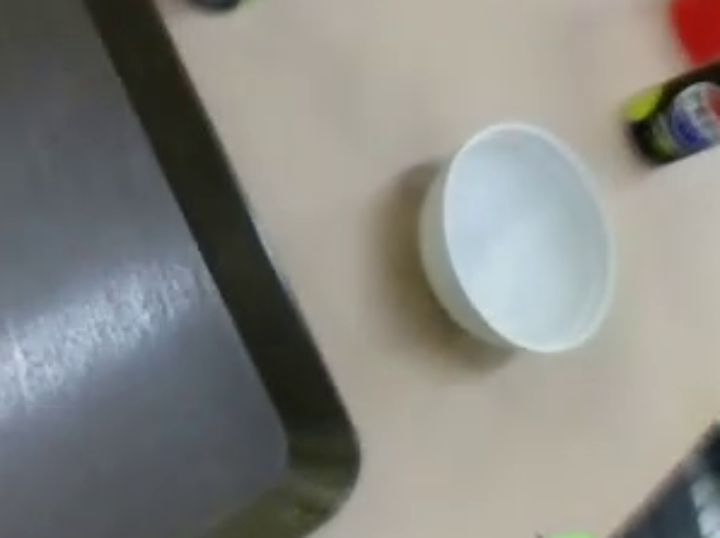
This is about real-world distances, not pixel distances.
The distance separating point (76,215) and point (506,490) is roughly 10.8 inches.
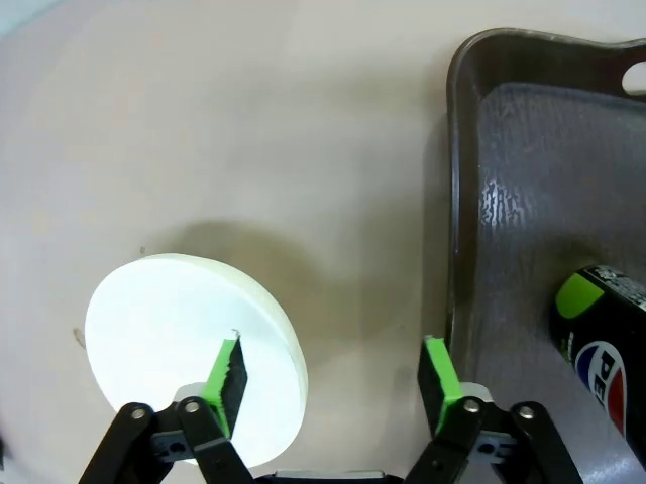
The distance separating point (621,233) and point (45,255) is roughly 14.0 inches.
